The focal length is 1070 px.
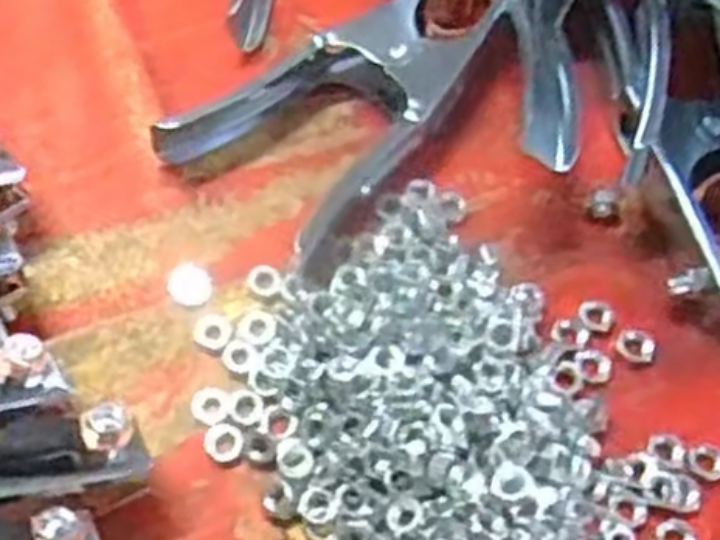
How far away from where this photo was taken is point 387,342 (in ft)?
1.204

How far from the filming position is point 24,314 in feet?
1.253

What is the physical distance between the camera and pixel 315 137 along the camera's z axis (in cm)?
42.4

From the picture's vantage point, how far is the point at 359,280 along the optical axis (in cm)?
39.0

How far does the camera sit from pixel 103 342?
38.2cm

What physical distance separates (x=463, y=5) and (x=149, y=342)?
18.5cm

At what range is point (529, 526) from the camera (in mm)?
345

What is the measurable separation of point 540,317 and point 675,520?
0.262ft

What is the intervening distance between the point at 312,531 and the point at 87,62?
0.212 metres

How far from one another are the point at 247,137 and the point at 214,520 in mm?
152

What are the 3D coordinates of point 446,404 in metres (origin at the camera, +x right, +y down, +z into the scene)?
(0.027, 0.044, 0.354)

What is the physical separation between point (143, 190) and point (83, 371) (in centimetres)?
7.8

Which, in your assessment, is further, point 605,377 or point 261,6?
point 261,6

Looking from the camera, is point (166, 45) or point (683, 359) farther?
point (166, 45)

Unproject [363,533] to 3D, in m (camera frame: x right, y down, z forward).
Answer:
(0.001, 0.085, 0.348)

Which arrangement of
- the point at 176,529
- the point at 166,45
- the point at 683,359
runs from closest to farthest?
the point at 176,529 → the point at 683,359 → the point at 166,45

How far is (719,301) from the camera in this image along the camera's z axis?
1.280 feet

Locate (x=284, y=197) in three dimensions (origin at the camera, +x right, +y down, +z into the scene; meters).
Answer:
(-0.029, -0.028, 0.411)

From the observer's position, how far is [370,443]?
0.355 m

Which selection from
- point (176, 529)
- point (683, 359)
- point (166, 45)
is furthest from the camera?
point (166, 45)

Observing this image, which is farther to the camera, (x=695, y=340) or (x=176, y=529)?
(x=695, y=340)

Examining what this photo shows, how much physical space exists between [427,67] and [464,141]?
1.33 inches

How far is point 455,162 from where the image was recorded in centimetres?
42.1
